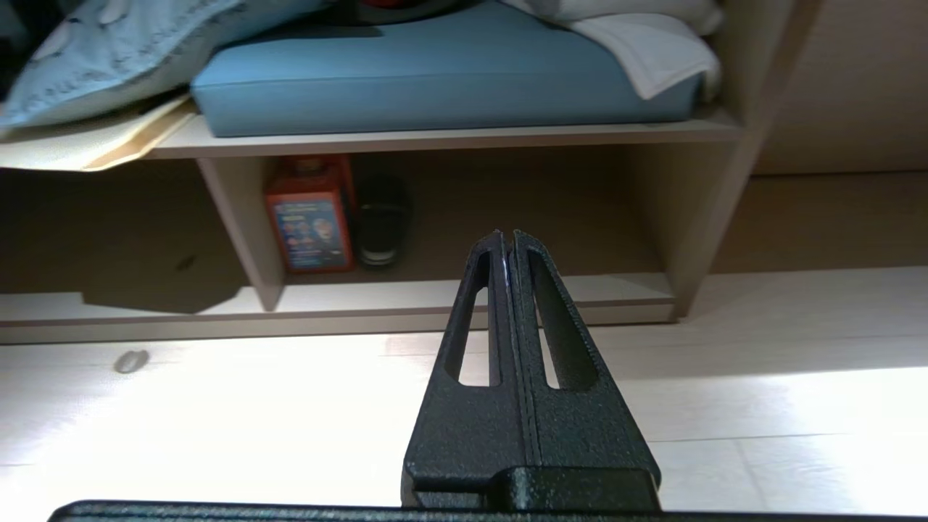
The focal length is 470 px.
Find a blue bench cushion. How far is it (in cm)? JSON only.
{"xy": [475, 67], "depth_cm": 65.8}
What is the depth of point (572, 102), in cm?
67.5
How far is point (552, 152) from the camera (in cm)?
131.7
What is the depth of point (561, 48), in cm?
67.6
